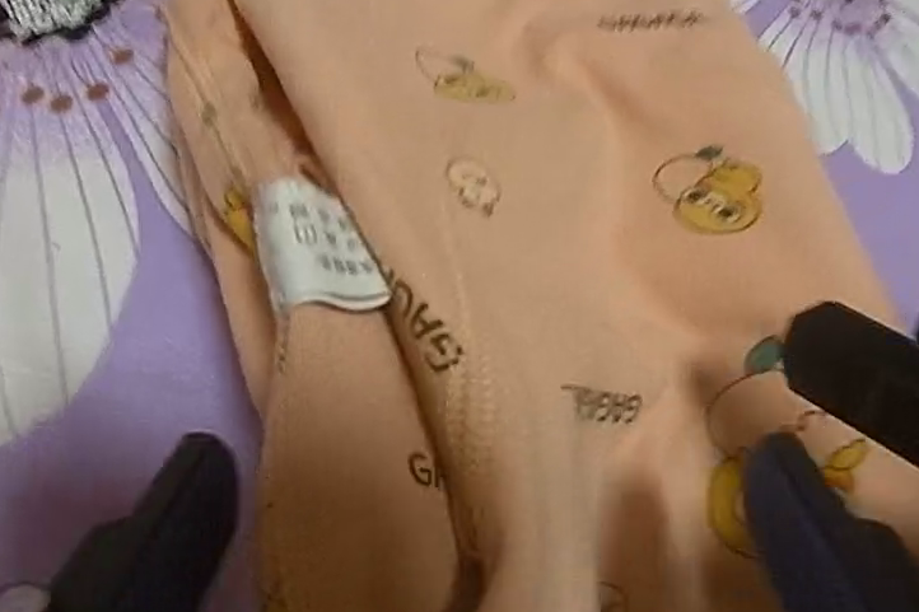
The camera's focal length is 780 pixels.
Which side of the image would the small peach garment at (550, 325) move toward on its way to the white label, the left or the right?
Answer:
left
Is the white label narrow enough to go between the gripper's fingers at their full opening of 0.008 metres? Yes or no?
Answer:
No
